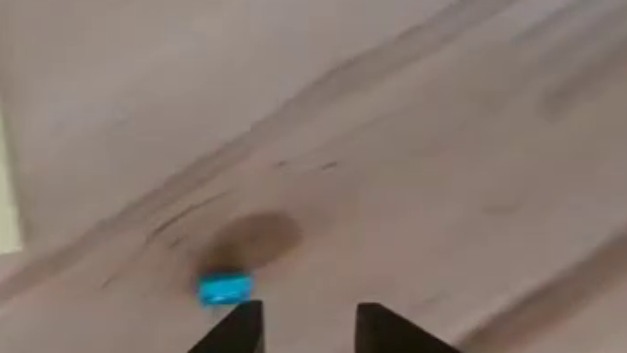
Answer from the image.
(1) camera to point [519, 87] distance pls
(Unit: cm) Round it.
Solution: 20 cm
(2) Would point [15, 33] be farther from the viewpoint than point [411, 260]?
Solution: no
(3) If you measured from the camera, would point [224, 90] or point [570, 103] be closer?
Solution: point [224, 90]
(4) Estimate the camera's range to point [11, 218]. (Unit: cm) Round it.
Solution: 16 cm
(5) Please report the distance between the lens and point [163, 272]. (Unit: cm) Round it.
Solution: 17 cm
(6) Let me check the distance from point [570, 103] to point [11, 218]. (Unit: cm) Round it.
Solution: 18 cm
